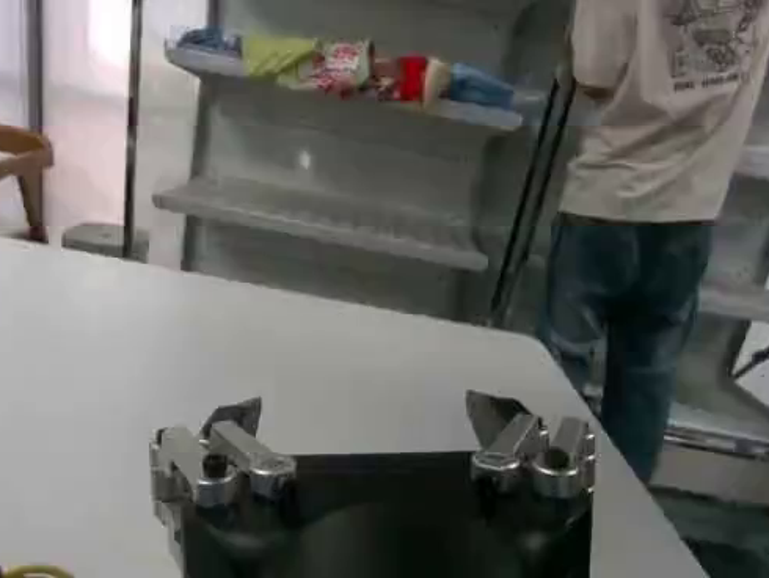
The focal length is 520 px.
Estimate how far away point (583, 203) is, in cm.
114.3
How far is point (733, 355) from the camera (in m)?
1.731
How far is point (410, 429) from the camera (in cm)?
43.6
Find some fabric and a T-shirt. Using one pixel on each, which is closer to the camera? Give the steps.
Fabric: pixel (626, 267), depth ≈ 113.9 cm
T-shirt: pixel (675, 52), depth ≈ 99.4 cm
Comparison: 99.4 < 113.9
Closer to the camera: T-shirt
